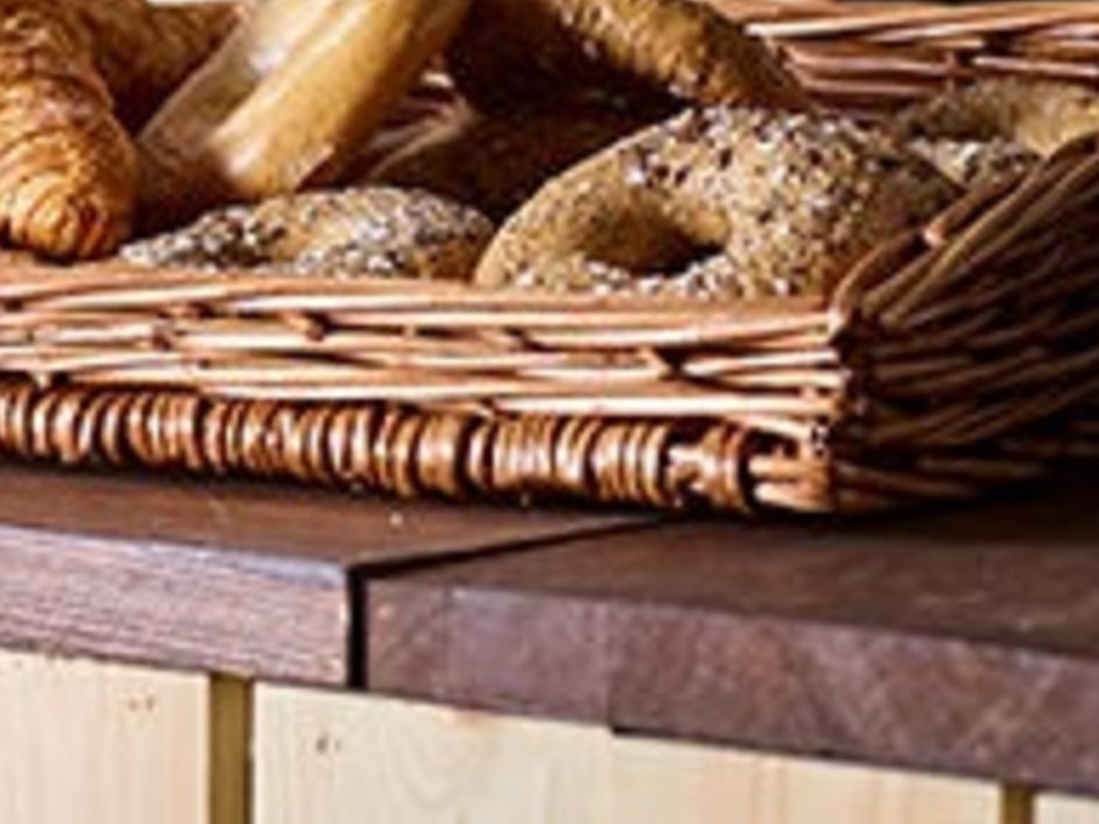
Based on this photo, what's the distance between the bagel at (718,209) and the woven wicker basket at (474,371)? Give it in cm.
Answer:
7.6 cm
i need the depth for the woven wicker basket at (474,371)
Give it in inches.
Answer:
56.5 in
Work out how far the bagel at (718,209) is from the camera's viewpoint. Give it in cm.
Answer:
147.8 cm
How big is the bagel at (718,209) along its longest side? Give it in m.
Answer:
0.102 m
